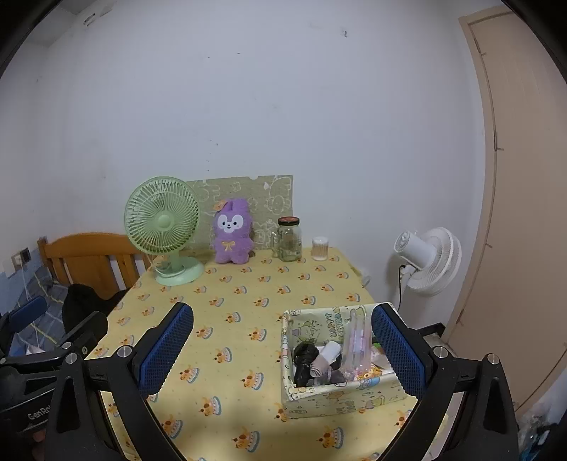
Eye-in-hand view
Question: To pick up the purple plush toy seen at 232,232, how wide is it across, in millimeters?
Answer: Roughly 129 mm.

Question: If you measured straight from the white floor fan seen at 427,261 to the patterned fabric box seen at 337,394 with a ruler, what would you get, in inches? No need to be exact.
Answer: roughly 27 in

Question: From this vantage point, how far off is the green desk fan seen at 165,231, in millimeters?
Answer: 504 mm.

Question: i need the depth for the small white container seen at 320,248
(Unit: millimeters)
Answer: Somewhere near 730 mm.

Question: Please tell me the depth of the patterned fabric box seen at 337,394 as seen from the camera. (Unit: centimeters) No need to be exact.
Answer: Estimated at 21 cm.

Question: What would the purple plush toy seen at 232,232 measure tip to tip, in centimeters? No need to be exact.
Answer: Around 22 cm, longest side.

